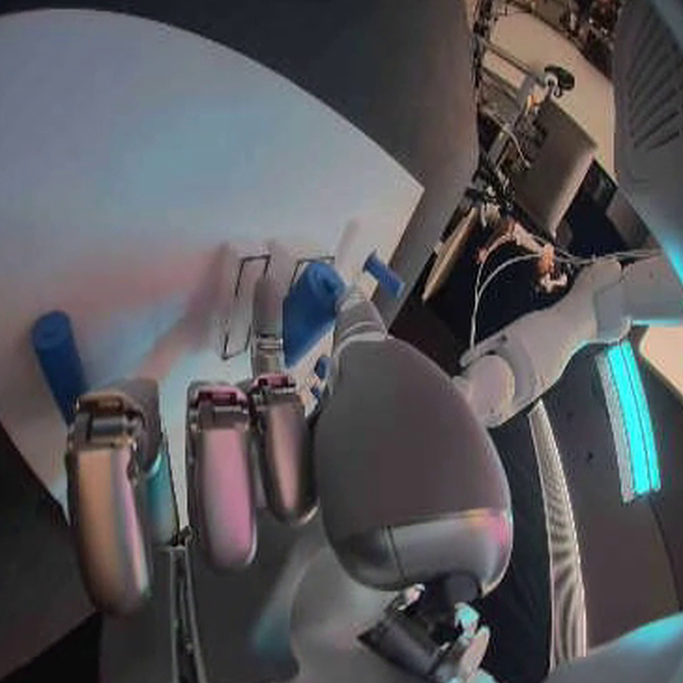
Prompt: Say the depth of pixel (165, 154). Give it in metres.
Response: 0.06

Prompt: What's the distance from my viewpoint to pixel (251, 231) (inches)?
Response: 4

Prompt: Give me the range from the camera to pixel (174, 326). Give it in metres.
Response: 0.10

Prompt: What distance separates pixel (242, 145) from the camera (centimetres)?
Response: 8

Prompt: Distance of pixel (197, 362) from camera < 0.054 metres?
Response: No.

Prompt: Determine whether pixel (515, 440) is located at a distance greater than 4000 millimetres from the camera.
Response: No.

